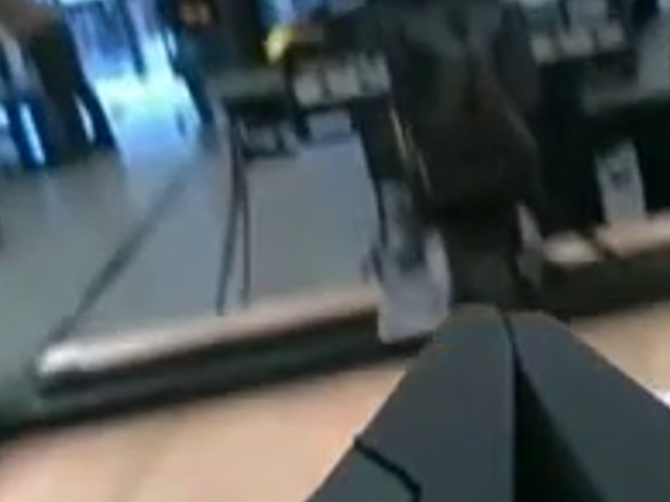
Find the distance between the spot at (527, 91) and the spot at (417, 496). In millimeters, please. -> approx. 520 mm
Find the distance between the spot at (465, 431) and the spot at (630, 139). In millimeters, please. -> approx. 1090 mm
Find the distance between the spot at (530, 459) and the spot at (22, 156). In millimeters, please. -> approx. 5261 mm
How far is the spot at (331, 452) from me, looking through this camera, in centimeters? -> approx. 66.8 cm
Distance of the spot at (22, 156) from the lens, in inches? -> approx. 202.0 in
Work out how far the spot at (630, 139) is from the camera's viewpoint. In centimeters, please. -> approx. 112.0 cm
